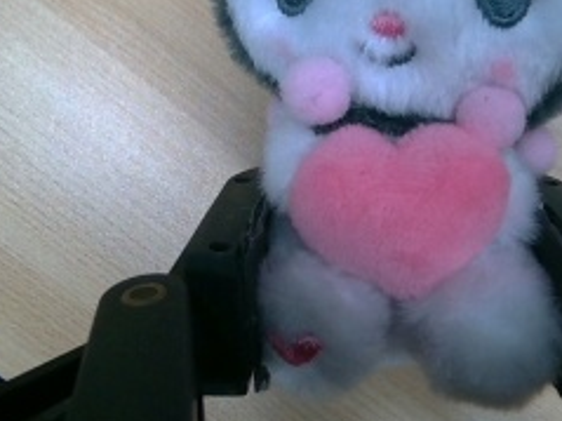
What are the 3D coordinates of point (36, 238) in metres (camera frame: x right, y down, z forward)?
(-0.067, 0.008, 0.151)

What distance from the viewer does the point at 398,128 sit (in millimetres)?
77

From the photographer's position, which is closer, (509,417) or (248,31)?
(248,31)

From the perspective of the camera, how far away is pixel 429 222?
7.2 cm

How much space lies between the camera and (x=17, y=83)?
0.478ft

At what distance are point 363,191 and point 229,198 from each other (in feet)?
0.099

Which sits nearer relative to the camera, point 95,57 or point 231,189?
point 231,189

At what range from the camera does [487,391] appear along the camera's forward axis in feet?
0.243

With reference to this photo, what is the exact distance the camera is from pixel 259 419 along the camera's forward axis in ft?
0.489

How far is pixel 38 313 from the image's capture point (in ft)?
0.505

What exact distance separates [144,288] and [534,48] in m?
0.066

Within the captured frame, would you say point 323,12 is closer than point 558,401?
Yes

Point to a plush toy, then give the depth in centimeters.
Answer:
[405,142], 7.4 centimeters

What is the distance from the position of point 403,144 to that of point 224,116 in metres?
0.074

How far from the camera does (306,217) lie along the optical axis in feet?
0.255

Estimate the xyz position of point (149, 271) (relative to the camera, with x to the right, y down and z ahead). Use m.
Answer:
(-0.036, 0.017, 0.148)

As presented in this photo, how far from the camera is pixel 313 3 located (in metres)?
0.075
